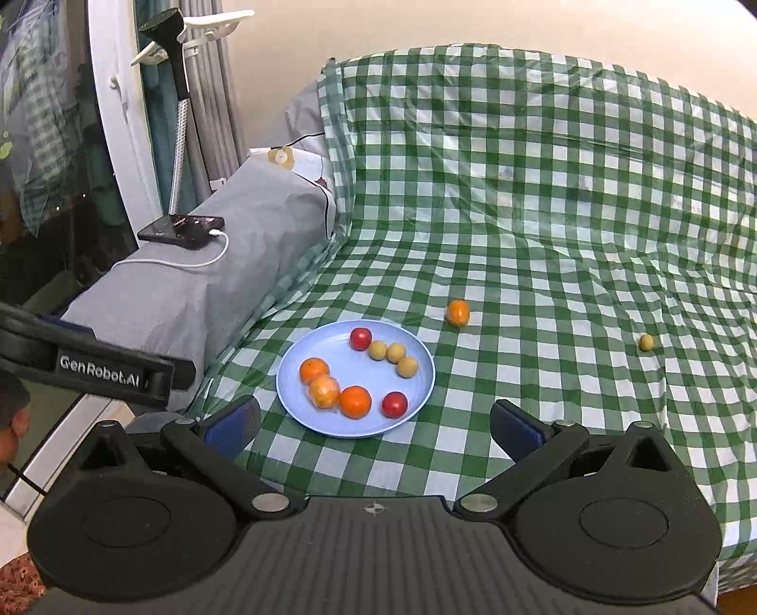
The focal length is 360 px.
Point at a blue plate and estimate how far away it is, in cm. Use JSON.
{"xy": [350, 366], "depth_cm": 47.3}
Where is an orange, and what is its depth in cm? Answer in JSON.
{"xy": [356, 400], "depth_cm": 39.7}
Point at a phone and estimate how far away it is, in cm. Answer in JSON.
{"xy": [188, 231], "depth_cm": 46.3}
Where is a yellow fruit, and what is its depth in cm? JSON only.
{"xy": [395, 351], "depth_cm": 47.0}
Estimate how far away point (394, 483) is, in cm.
34.3
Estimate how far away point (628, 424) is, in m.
0.353
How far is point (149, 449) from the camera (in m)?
0.075
